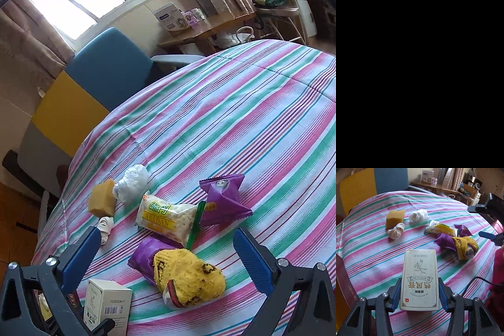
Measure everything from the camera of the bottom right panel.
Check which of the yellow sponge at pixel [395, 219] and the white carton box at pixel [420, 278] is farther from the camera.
the yellow sponge
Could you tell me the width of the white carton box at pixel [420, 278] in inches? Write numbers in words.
two inches
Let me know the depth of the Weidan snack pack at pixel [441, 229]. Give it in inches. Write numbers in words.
nine inches
